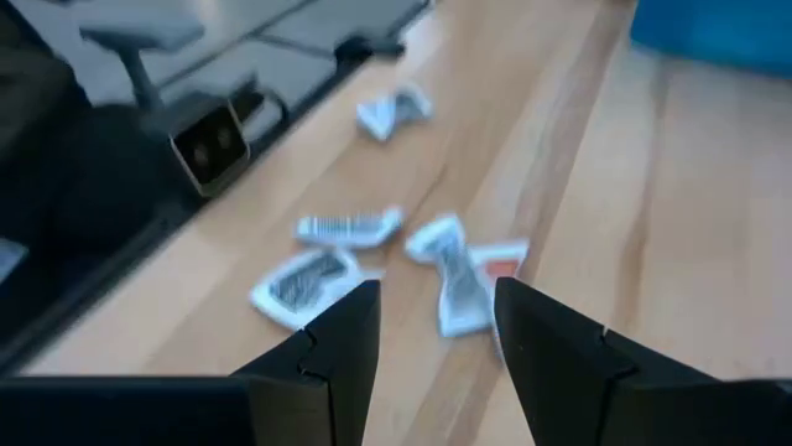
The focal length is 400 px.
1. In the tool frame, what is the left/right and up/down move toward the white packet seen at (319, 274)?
left by 4.9cm and down by 3.6cm
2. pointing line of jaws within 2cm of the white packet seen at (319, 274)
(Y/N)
N
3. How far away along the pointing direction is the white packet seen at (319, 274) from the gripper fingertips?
about 7.9cm
